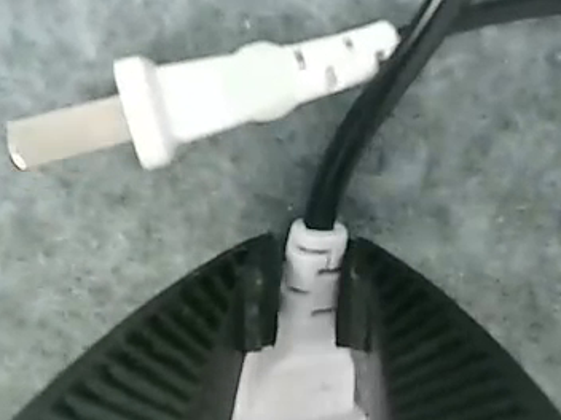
### If you measured straight from the spot at pixel [451, 346] to the loose plug at [231, 81] with a ruler, what would you get? In inches, please.
1.8 in

### depth from camera for the held plug at [295, 377]
In inches, please.
4.9 in

### How far off is the loose plug at [231, 81] from whoever took this picture? In inches, please.
3.7 in

### How much is the distance from the held plug at [295, 377] to the spot at pixel [233, 134]? In inches, please.
1.7 in

### Could you figure out which of the spot at pixel [77, 32] and the spot at pixel [134, 285] is farther away?
the spot at pixel [134, 285]

